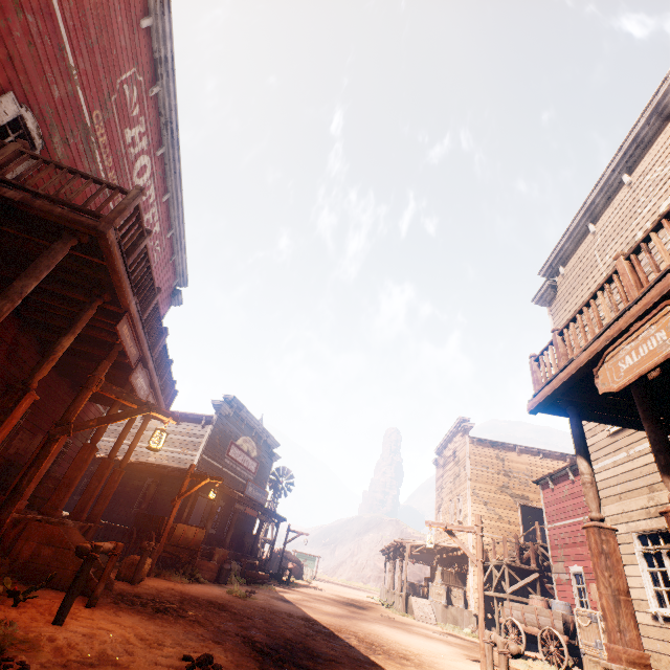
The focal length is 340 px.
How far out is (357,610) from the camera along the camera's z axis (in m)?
15.4

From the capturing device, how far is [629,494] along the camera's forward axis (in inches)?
320

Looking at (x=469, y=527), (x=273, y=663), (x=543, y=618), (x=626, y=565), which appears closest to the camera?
(x=273, y=663)

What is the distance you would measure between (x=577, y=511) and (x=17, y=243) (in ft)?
66.6

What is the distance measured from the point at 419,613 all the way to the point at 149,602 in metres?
16.6

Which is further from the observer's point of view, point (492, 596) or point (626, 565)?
point (492, 596)

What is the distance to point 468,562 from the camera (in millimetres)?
20656

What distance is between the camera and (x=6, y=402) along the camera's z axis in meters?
5.18

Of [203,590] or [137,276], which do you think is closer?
[137,276]

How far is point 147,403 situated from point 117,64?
8922 mm

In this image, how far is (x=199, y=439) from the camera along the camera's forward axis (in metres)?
19.2

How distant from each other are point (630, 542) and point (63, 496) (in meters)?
13.4

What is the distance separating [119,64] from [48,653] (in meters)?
11.9

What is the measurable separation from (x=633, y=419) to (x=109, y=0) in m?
14.5

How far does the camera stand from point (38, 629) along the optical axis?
13.3 ft

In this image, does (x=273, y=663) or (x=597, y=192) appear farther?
(x=597, y=192)

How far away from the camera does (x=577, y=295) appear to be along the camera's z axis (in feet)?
37.9

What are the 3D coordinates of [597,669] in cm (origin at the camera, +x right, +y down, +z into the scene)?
(731, 932, 934)

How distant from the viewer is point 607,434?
912 cm

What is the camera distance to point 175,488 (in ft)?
58.3

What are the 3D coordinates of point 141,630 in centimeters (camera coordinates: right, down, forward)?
(-282, 431, 488)

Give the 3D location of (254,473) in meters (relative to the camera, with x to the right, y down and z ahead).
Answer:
(-5.95, 10.30, 24.88)

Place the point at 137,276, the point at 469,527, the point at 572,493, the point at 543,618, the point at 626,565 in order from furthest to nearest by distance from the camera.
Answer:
the point at 572,493 → the point at 543,618 → the point at 469,527 → the point at 626,565 → the point at 137,276
